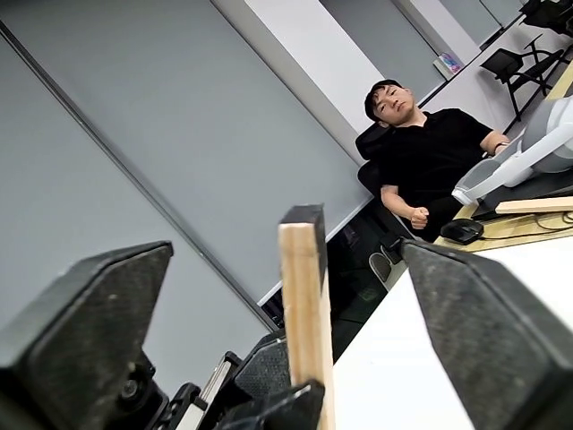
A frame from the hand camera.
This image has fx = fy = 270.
Query: Is point (156, 217) or point (540, 318) the nearer one?
A) point (540, 318)
B) point (156, 217)
Result: A
Query: Now determine: point (467, 308) or point (322, 38), which is farther from the camera?
A) point (322, 38)
B) point (467, 308)
Result: A
Query: Point (24, 75) to point (156, 217), how far?
A) 0.6 m
B) 1.0 m
C) 0.3 m
Result: B
Query: What's the depth of point (431, 137) in this frame?
A) 0.6 m
B) 0.2 m
C) 1.2 m
D) 0.3 m
Result: C
